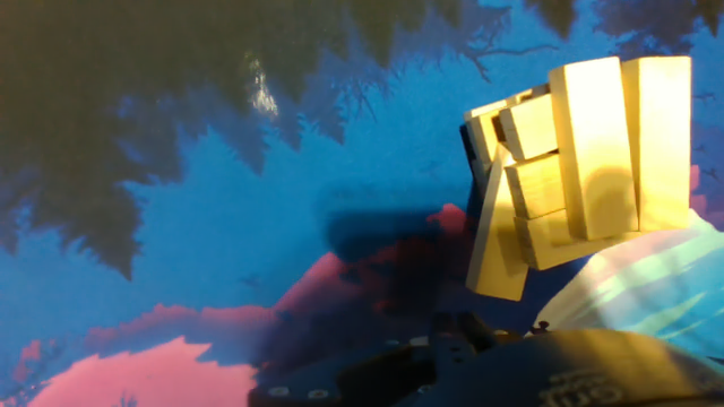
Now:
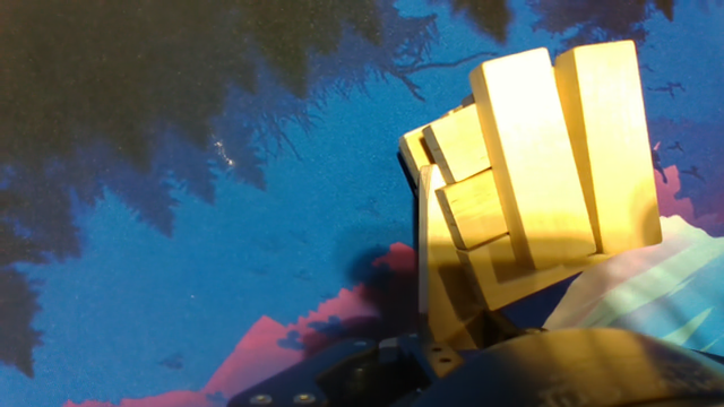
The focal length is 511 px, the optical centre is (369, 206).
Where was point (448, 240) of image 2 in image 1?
[509, 208]
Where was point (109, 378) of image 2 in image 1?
[196, 289]
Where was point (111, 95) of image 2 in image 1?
[222, 45]
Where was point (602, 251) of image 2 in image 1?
[639, 230]
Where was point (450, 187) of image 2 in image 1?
[522, 165]
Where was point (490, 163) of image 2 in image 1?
[557, 147]
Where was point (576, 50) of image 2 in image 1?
[641, 60]
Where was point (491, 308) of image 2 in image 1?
[540, 267]
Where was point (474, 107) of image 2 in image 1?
[549, 98]
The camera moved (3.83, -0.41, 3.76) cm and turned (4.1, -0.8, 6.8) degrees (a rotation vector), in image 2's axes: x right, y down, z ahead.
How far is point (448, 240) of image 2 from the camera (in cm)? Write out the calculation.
In image 1: (509, 208)
Lens distortion: small
With the camera's turn undone = (509, 208) rotated by (-4.1, 0.8, -6.8) degrees = (518, 227)
Parallax in x = 518 - 448 = 70 px
Pixels from centre = 518 - 369 = 149 px
Depth = (focal length · move right - pixels from centre · move ahead) / parallax = (511 · 3.83 - 149 · 3.76) / 70 = (1957.13 - 560.24) / 70 = 1396.89 / 70 = 20.0 cm
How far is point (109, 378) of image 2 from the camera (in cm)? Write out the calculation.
In image 1: (196, 289)
Lens distortion: small
With the camera's turn undone = (196, 289) rotated by (-4.1, 0.8, -6.8) degrees = (215, 346)
Parallax in x = 215 - 109 = 106 px
Pixels from centre = 215 - 369 = -154 px
Depth = (focal length · move right - pixels from centre · move ahead) / parallax = (511 · 3.83 - (-154) · 3.76) / 106 = (1957.13 - (-579.04)) / 106 = 2536.17 / 106 = 23.9 cm
